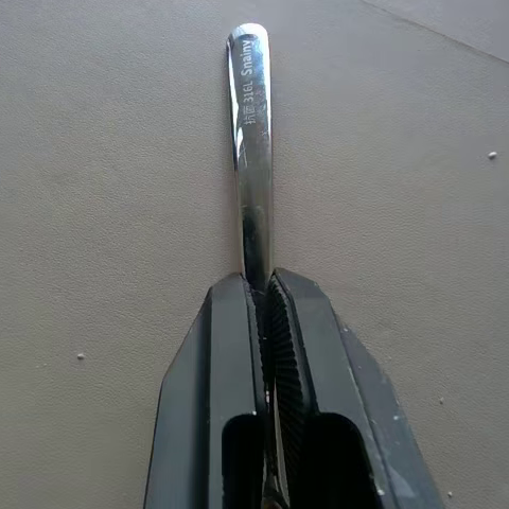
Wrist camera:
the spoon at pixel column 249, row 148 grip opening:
0.010 metres
